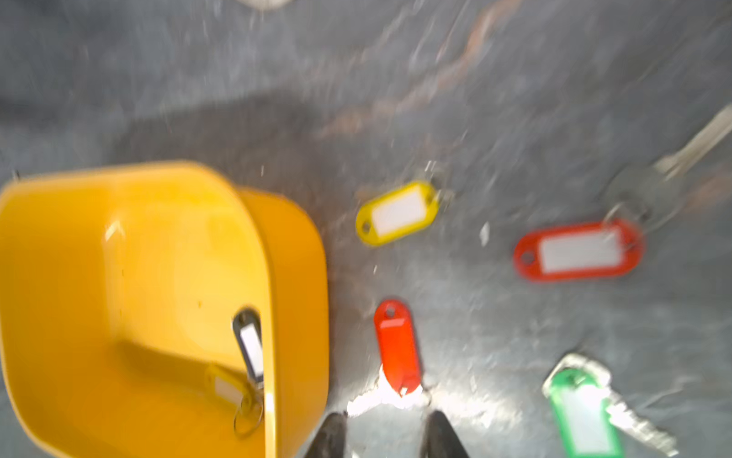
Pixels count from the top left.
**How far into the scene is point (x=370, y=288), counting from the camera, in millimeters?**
Around 177 millimeters

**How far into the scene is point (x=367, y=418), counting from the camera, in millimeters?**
Around 181 millimeters

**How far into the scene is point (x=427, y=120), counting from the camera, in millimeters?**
Around 159 millimeters

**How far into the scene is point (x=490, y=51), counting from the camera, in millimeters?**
Around 145 millimeters

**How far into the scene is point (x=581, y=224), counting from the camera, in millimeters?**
Around 130 millimeters

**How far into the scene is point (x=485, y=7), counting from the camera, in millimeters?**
Around 146 millimeters

